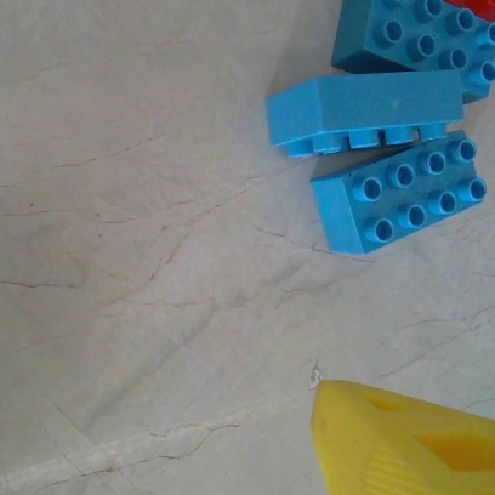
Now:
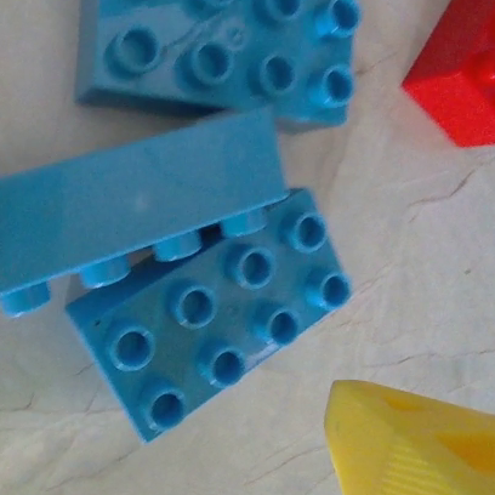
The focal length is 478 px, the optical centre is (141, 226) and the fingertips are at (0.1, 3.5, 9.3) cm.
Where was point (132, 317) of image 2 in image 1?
[368, 176]
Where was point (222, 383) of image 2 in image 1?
[413, 225]
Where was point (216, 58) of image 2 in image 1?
[425, 46]
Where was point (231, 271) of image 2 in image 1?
[423, 161]
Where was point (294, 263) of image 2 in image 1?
[454, 169]
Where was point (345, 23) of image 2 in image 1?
out of view
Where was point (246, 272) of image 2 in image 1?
[429, 166]
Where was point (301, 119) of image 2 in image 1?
[463, 89]
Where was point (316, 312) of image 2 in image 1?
[463, 203]
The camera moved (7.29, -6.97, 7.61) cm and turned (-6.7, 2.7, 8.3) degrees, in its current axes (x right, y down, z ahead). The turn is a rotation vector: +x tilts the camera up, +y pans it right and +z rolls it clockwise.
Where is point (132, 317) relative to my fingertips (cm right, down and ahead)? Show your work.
Match in image 1: (368, 176)
Lens distortion: small
Corrected for the turn = (368, 176) rotated by (6.7, -2.7, -8.3) degrees = (332, 89)
Disparity in y = 89 - 317 = -228 px
Pixels from centre = 89 - 226 = -137 px
Depth = (focal length × move down - pixels from centre × move ahead) / disparity = (478 × (-6.97) - (-137) × 7.61) / (-228) = (-3331.66 - (-1042.57)) / (-228) = -2289.09 / (-228) = 10.0 cm
Right of the camera = (x - centre x) × depth / focal length = (132 - 141) × 10.0 / 478 = -0.2 cm
Down from the camera = (y - centre y) × depth / focal length = (317 - 226) × 10.0 / 478 = 1.9 cm
Offset = (right, down, depth) - fingertips = (-0.2, 1.9, 10.0) - (0.1, 3.5, 9.3) = (-0.3, -1.6, 0.7) cm
Is that point where the fingertips would close? maybe
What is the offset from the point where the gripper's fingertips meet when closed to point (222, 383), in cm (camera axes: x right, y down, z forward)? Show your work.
Match in image 1: (413, 225)
Lens distortion: small
Corrected for the turn = (413, 225) rotated by (6.7, -2.7, -8.3) degrees = (380, 132)
Disparity in y = 132 - 383 = -251 px
Pixels from centre = 132 - 226 = -94 px
Depth = (focal length × move down - pixels from centre × move ahead) / disparity = (478 × (-6.97) - (-94) × 7.61) / (-251) = (-3331.66 - (-715.34)) / (-251) = -2616.32 / (-251) = 10.4 cm
Right of the camera = (x - centre x) × depth / focal length = (222 - 141) × 10.4 / 478 = 1.8 cm
Down from the camera = (y - centre y) × depth / focal length = (383 - 226) × 10.4 / 478 = 3.4 cm
Offset = (right, down, depth) - fingertips = (1.8, 3.4, 10.4) - (0.1, 3.5, 9.3) = (1.7, -0.1, 1.1) cm
Is that point where the fingertips would close? maybe
